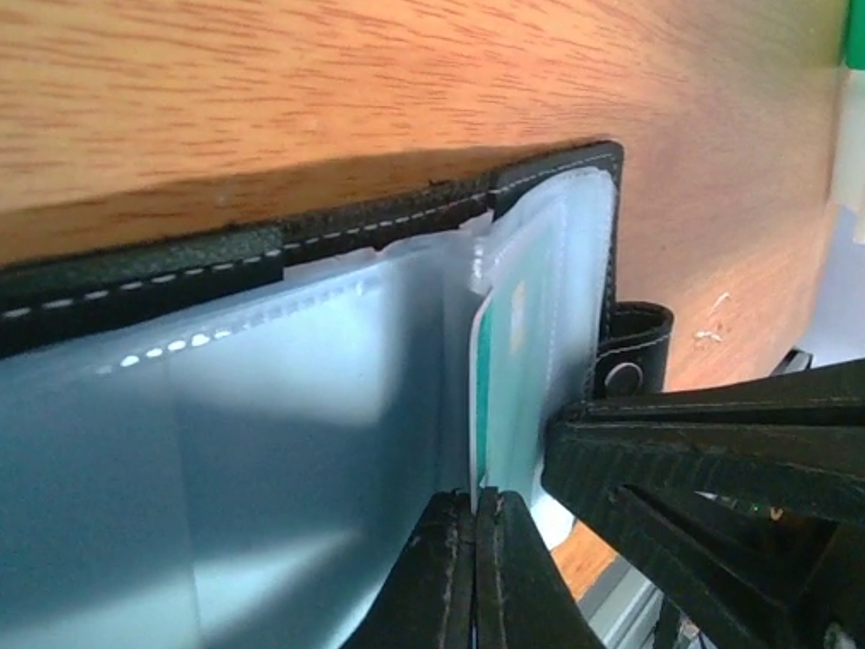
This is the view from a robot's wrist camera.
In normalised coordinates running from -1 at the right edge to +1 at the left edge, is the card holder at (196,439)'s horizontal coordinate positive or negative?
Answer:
Positive.
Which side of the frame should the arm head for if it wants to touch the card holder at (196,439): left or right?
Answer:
Left.
